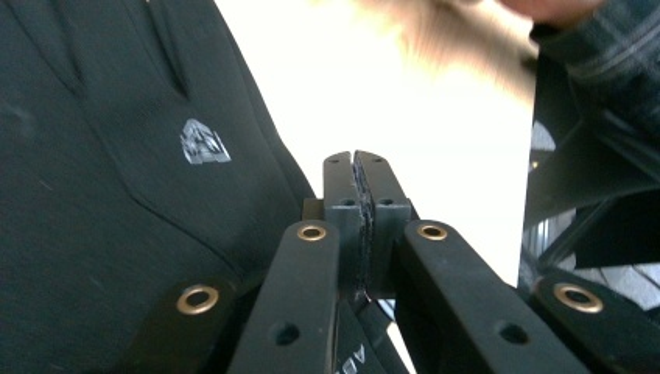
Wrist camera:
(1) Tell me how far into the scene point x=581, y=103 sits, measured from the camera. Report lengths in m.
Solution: 0.296
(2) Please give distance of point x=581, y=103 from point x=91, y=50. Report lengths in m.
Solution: 0.358
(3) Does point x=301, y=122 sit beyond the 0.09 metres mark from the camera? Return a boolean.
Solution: true
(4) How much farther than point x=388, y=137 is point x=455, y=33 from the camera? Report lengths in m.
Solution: 0.081
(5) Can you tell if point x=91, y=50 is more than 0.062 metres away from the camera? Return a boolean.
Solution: true
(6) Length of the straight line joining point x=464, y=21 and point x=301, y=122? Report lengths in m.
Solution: 0.202
